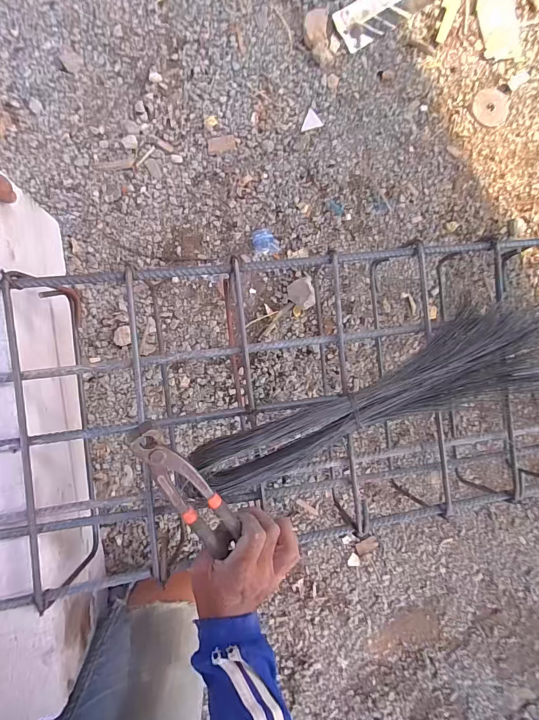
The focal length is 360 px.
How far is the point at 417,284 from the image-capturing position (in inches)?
26.65

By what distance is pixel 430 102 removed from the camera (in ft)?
2.289

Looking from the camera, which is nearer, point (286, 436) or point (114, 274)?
point (286, 436)

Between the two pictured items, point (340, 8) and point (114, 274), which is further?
point (340, 8)

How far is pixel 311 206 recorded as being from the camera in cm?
65.1

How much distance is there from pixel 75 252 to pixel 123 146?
7.63 inches

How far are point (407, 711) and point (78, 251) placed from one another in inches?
38.71

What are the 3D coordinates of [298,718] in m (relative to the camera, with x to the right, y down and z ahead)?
(0.049, 0.611, 0.614)

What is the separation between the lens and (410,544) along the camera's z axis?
2.179 feet

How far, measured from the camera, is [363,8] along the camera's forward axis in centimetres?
66.4

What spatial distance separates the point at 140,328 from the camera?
594mm

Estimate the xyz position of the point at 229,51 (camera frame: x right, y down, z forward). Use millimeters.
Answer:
(-70, -539, 631)

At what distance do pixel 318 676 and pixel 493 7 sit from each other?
1.285 m

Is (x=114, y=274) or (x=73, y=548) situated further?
(x=114, y=274)

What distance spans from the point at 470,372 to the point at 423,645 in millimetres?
558

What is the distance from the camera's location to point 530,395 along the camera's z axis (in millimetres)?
725

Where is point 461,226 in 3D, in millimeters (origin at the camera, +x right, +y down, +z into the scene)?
(373, -259, 697)

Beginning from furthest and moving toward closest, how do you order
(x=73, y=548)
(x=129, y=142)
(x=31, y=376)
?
(x=129, y=142) > (x=73, y=548) > (x=31, y=376)

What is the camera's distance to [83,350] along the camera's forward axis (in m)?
0.582

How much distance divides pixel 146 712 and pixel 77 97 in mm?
870

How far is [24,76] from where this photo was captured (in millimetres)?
585

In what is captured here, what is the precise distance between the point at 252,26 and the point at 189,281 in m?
0.468

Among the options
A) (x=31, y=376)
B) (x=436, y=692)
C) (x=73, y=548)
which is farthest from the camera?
(x=436, y=692)
